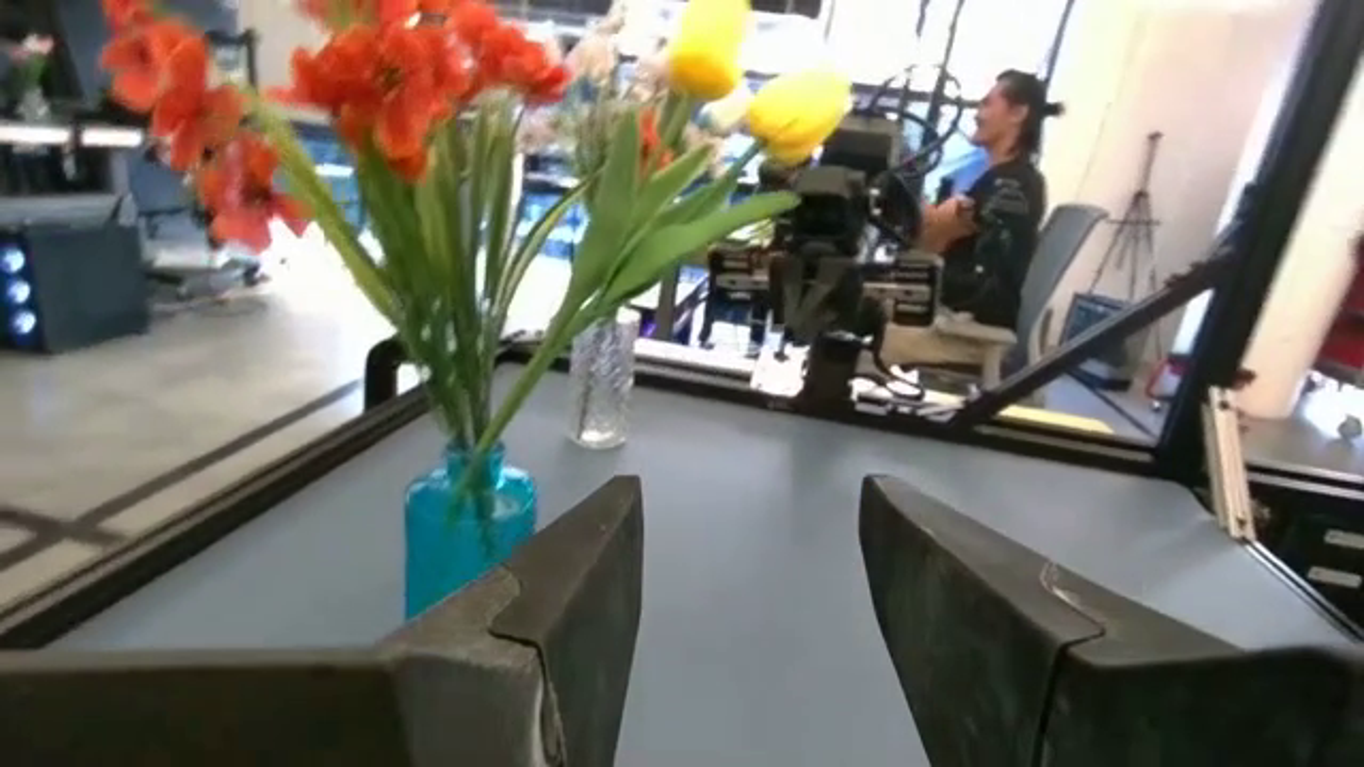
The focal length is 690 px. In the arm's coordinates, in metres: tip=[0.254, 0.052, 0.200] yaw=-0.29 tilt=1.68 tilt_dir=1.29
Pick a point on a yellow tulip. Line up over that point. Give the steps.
Yellow tulip: at (704, 50)
Where the gripper would land: below the image
Gap right in the image: about -0.020 m
Gap up in the image: about 0.211 m
Image right, in the arm's axes = (cos(yaw), sin(yaw)) = (cos(-0.29), sin(-0.29)) = (0.958, -0.286)
Image up, in the arm's axes = (-sin(yaw), cos(yaw)) = (0.286, 0.958)
Move = gap right * image right + gap up * image up = -0.020 * (0.958, -0.286) + 0.211 * (0.286, 0.958) = (0.041, 0.208) m
Target = tip + move = (0.254, 0.052) + (0.041, 0.208) = (0.295, 0.260) m
Distance to move = sqrt(0.041^2 + 0.208^2) = 0.212 m
Already lined up (within 0.02 m)? 0.212 >= 0.02, so no
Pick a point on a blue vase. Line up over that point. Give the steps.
Blue vase: at (457, 550)
Where the gripper would land: below the image
Gap right in the image: about -0.106 m
Gap up in the image: about 0.198 m
Image right, in the arm's axes = (cos(yaw), sin(yaw)) = (cos(-0.29), sin(-0.29)) = (0.958, -0.286)
Image up, in the arm's axes = (-sin(yaw), cos(yaw)) = (0.286, 0.958)
Move = gap right * image right + gap up * image up = -0.106 * (0.958, -0.286) + 0.198 * (0.286, 0.958) = (-0.045, 0.220) m
Target = tip + move = (0.254, 0.052) + (-0.045, 0.220) = (0.209, 0.272) m
Distance to move = sqrt((-0.045)^2 + 0.220^2) = 0.225 m
Already lined up (within 0.02 m)? 0.225 >= 0.02, so no
